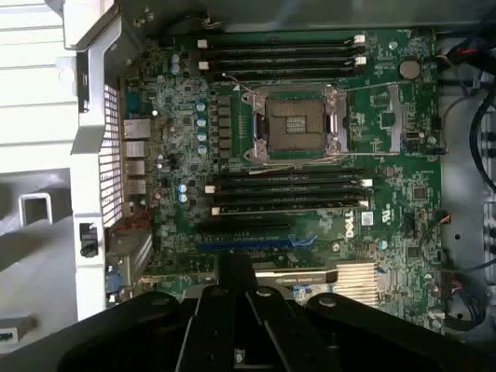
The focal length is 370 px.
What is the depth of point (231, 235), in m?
0.360
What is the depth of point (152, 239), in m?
0.353
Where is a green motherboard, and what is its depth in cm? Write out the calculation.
Location: (294, 144)
Endpoints: (145, 187), (440, 179)
Span in pixels = sqrt((440 - 145)**2 + (187 - 179)**2) = 295 px
True span ~ 29.1 cm
Depth = focal length * true span / span in pixels = 370 * 29.1 / 295 = 36.5 cm
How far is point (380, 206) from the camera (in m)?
0.361
